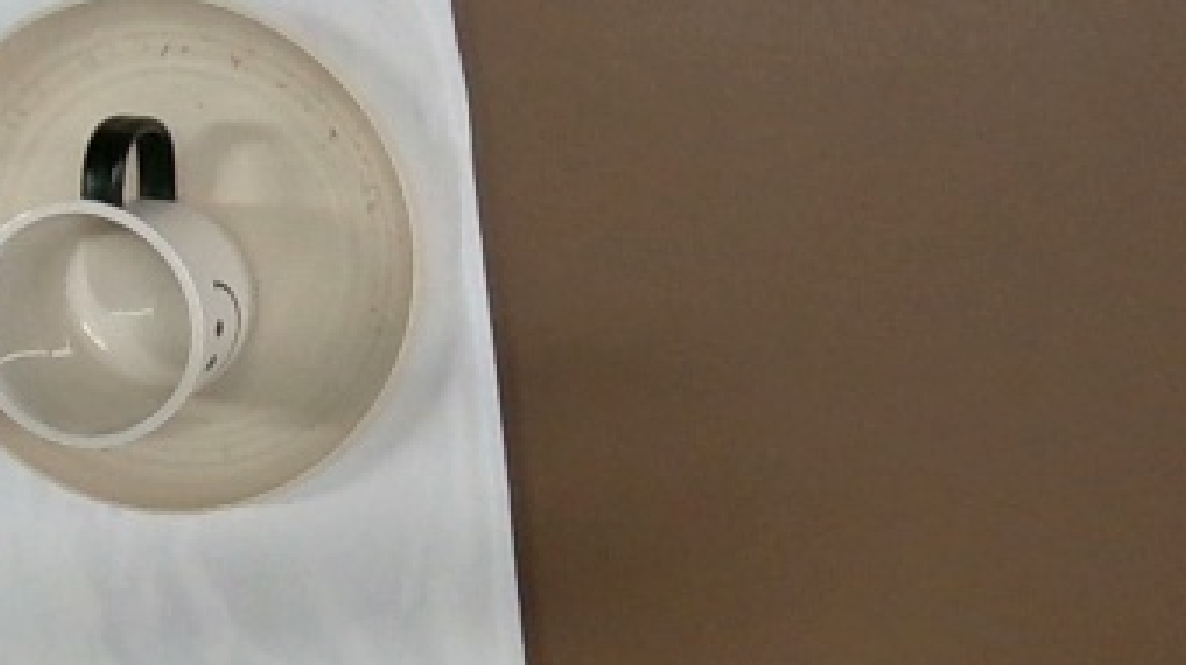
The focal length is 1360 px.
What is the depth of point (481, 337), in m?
0.607
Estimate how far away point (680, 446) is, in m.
0.614
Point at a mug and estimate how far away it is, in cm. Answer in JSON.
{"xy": [106, 302], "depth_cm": 60.6}
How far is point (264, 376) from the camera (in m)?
0.609
